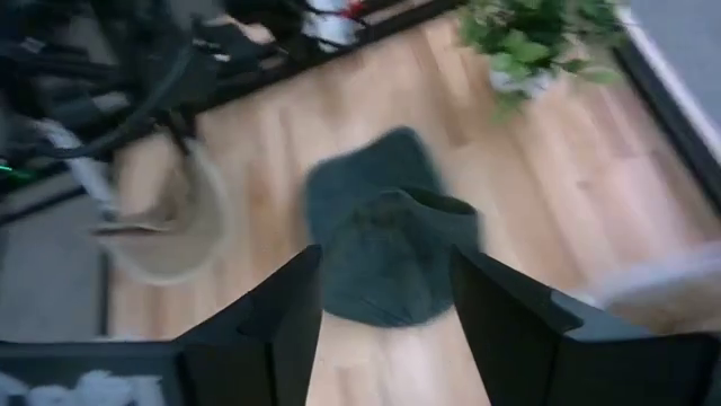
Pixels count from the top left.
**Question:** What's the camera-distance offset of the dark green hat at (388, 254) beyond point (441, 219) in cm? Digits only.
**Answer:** 5.9

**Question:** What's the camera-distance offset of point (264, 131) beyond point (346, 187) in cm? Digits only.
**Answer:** 9.4

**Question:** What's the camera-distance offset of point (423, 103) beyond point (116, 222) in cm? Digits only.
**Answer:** 9.5

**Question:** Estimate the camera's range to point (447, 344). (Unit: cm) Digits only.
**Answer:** 37.8

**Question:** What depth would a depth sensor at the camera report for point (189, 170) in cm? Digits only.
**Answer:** 38.0

